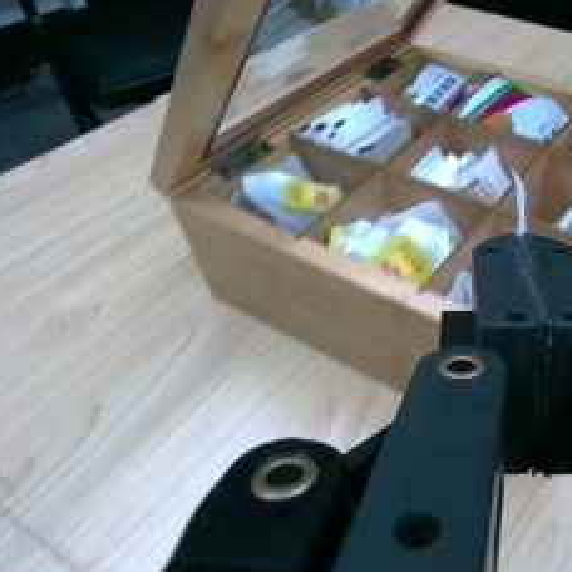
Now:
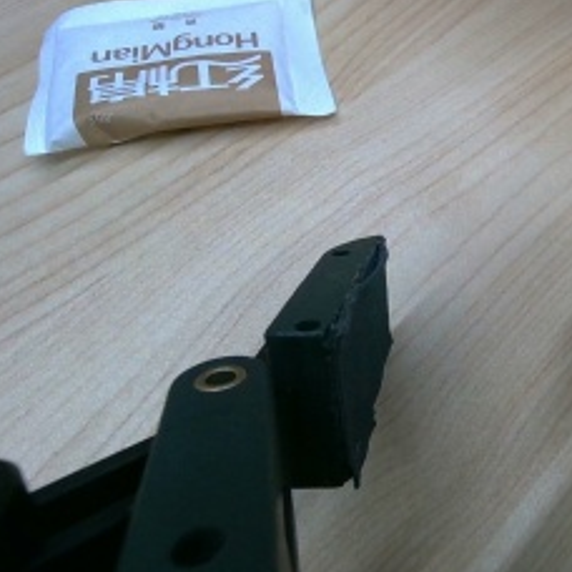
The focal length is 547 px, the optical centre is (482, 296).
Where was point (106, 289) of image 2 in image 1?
out of view
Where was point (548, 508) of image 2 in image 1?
out of view
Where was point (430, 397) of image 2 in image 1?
out of view
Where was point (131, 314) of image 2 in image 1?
out of view
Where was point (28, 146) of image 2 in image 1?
out of view
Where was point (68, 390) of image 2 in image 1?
out of view
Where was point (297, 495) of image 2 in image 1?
on the gripper
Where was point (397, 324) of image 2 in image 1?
out of view
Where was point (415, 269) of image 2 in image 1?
out of view
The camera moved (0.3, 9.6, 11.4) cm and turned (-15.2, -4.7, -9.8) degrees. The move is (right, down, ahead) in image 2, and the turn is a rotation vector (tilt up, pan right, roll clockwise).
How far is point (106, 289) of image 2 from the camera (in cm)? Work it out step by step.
Same point in image 1: out of view, so can't triangulate
Estimated depth ≈ 10.9 cm
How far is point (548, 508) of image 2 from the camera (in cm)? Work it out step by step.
Same point in image 1: out of view, so can't triangulate
Estimated depth ≈ 9.6 cm
